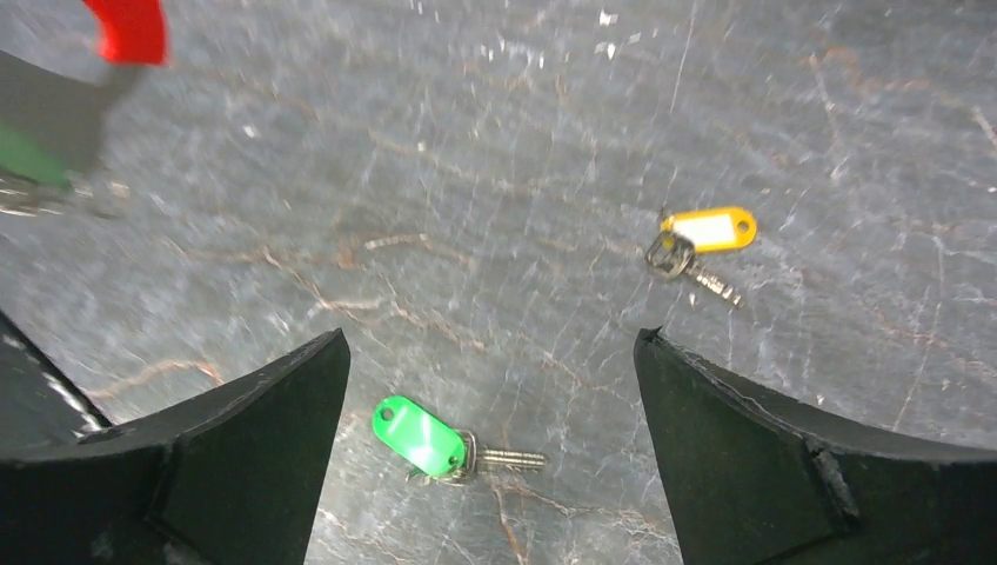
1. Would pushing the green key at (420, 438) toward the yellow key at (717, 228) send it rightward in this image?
Yes
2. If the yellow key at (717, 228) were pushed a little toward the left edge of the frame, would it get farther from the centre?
No
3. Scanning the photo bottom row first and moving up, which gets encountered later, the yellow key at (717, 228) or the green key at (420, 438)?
The yellow key
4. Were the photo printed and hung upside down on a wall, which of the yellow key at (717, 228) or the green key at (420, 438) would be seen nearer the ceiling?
The green key
